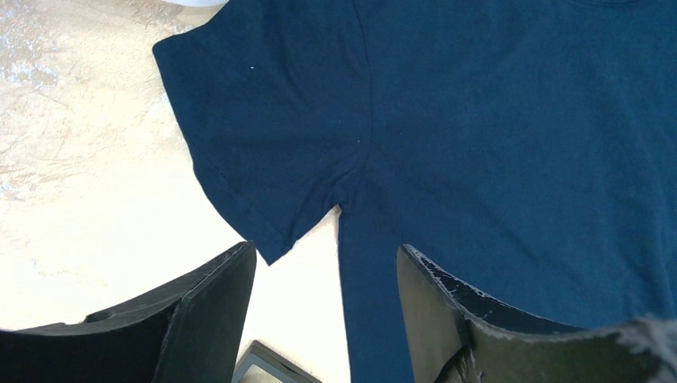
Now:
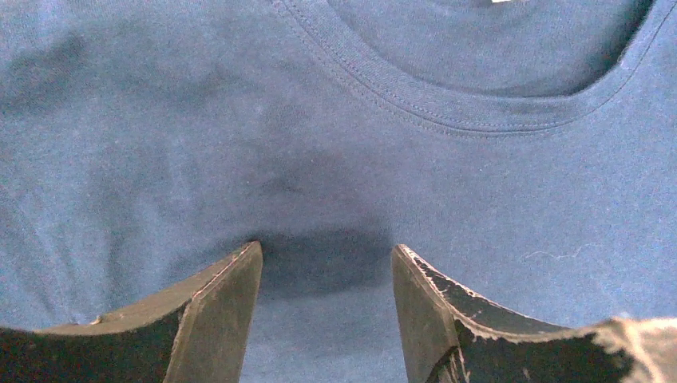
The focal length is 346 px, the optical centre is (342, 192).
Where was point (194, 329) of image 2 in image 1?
on the gripper
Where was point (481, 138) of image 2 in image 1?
out of view
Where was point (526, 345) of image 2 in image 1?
on the gripper
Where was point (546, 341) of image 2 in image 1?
on the gripper
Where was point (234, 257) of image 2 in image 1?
on the gripper
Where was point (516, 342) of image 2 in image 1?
on the gripper
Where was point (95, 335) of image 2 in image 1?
on the gripper
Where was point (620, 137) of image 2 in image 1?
out of view
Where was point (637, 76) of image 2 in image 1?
out of view
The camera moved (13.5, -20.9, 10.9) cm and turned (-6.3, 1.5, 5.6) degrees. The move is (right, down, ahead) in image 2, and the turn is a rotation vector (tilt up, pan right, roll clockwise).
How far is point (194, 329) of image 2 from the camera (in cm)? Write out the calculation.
Match in image 1: it moves with the camera, so can't triangulate
Depth by eye: about 8.0 cm
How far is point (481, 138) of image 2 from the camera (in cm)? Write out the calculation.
Match in image 1: out of view, so can't triangulate
Depth by eye: about 15.7 cm
